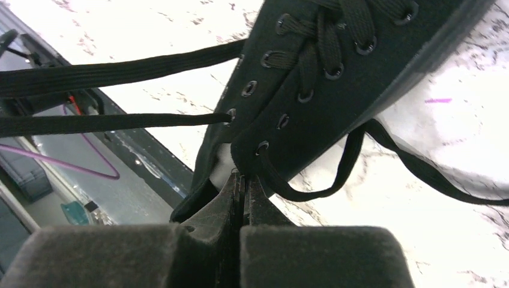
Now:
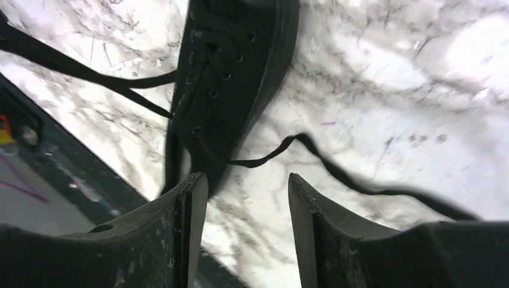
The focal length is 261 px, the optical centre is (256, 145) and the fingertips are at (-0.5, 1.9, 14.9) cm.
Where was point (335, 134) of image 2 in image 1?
[446, 115]
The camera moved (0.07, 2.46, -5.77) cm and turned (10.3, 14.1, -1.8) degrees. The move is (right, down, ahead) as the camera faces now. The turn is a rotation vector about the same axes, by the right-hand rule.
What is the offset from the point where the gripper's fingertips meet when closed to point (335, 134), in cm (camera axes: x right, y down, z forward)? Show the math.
In image 1: (446, 115)
Lens distortion: small
Without the rotation = (446, 115) rotated by (-10.3, -14.1, 1.8) degrees = (361, 167)
Parallax in y = 167 - 134 = 33 px
Pixels from centre = 167 - 145 = 22 px
Depth = (focal length * move down - pixels from centre * move ahead) / parallax = (261 * 2.46 - 22 * (-5.77)) / 33 = (642.06 - (-126.94)) / 33 = 769 / 33 = 23.3 cm
Right of the camera = (x - centre x) * depth / focal length = (335 - 256) * 23.3 / 261 = 7.1 cm
Down from the camera = (y - centre y) * depth / focal length = (134 - 145) * 23.3 / 261 = -1.0 cm
From the fingertips = (right, down, depth) - fingertips = (7.1, -1.0, 23.3) - (-0.5, 1.9, 14.9) = (7.6, -2.9, 8.4) cm
Would closing now pinch that exact spot? no
